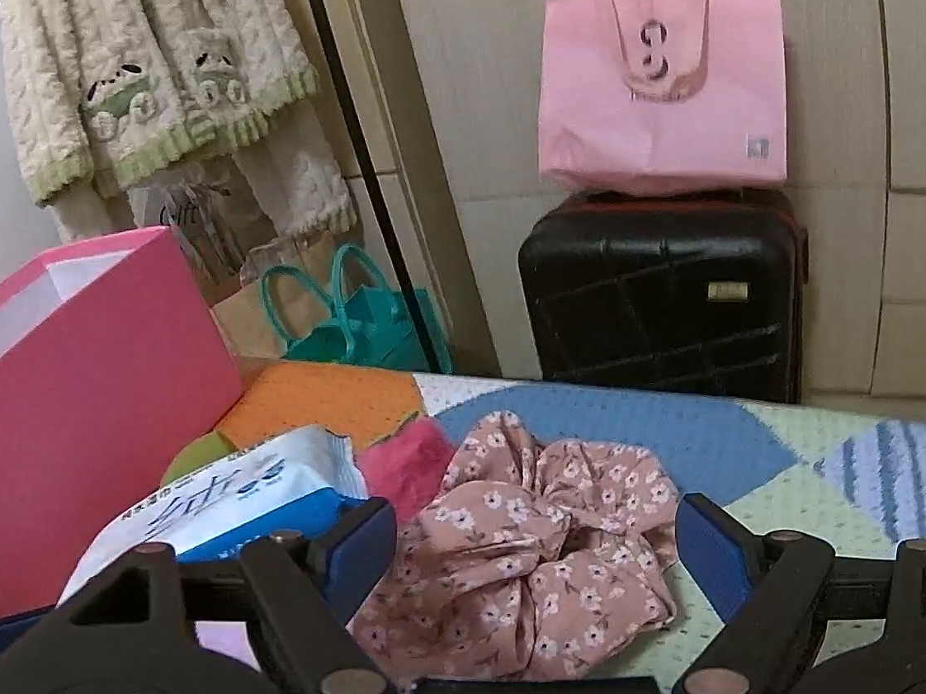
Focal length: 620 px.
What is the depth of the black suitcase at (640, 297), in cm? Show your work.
Real size ≈ 35.5 cm
Edges: (526, 297), (800, 297)
Apparent size = 800 − 526 = 274 px
Depth = focal length × real size ÷ apparent size = 620 × 35.5 ÷ 274 = 80.3 cm
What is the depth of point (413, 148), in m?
1.17
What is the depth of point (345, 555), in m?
0.10
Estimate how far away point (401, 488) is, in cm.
19.3
